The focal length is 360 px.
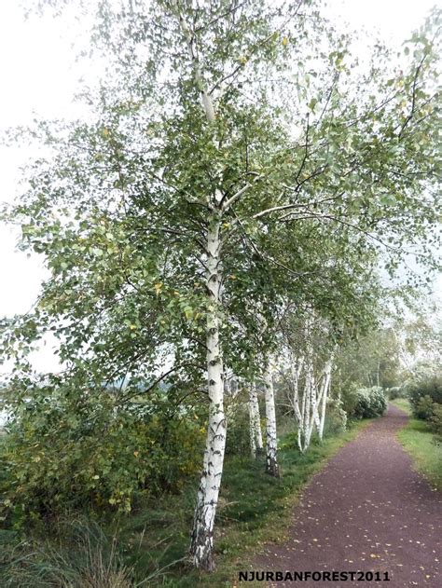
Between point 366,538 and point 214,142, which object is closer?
point 214,142

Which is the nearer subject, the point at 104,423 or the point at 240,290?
the point at 104,423

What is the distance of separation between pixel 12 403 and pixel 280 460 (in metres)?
9.82

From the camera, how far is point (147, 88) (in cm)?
659

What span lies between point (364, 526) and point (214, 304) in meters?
5.65

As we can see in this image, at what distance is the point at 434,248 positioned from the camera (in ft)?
21.3

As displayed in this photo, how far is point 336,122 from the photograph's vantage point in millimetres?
3668

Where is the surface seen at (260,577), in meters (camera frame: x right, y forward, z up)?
(0.53, 4.84, -3.79)

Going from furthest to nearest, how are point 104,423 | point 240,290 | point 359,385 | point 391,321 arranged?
1. point 359,385
2. point 391,321
3. point 240,290
4. point 104,423

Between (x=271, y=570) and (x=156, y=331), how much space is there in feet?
12.1

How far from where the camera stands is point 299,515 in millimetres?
7203

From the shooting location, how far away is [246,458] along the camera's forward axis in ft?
36.9

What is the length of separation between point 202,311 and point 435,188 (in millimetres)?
4342

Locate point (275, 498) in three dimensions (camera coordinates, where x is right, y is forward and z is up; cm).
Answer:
(124, 822, -464)

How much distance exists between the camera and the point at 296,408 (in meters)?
11.2

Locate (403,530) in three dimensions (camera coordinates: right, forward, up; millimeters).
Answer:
(3213, 6379, -4175)

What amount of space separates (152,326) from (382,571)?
465 centimetres

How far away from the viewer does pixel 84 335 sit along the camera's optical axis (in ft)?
13.1

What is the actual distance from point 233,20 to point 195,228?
11.6 ft

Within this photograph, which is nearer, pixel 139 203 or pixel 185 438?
pixel 139 203

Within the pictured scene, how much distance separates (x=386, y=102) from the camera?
13.2ft

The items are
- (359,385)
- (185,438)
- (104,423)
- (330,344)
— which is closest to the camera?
(104,423)

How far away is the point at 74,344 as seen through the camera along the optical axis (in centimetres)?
387
